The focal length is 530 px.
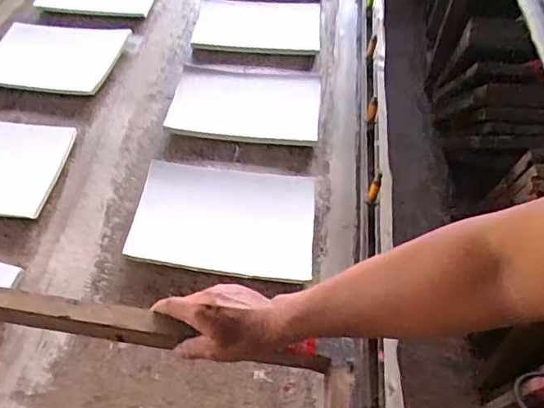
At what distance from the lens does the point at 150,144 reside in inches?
35.26

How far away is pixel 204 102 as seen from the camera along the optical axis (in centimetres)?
105.2

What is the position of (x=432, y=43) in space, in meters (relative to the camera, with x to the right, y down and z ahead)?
(0.662, -0.662, 2.285)

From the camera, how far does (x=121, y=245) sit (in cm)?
75.7

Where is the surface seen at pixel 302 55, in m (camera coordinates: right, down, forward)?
(0.057, -0.289, 1.048)

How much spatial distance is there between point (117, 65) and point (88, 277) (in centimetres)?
50.4

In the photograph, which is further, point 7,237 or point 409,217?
point 409,217

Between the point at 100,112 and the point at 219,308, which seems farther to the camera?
the point at 100,112

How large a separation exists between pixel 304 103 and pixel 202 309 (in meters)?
0.591

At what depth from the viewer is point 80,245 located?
0.756 metres

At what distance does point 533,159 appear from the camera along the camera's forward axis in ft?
4.681

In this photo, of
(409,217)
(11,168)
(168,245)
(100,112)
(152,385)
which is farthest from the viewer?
(409,217)

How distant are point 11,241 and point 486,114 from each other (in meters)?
1.351

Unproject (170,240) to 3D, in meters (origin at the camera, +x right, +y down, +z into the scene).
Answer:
(-0.145, 0.051, 0.742)

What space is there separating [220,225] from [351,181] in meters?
0.233

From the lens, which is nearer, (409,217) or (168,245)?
(168,245)

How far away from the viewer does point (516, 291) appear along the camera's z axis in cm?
41.9

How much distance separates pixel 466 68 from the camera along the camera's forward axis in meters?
1.677

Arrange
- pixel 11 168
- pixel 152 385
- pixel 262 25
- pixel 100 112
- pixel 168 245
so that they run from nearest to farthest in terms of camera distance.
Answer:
pixel 152 385 → pixel 168 245 → pixel 11 168 → pixel 100 112 → pixel 262 25

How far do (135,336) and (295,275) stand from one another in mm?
238

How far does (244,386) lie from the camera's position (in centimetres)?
64.1

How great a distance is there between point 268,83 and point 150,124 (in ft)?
0.768

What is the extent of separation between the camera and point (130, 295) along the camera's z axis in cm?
71.4
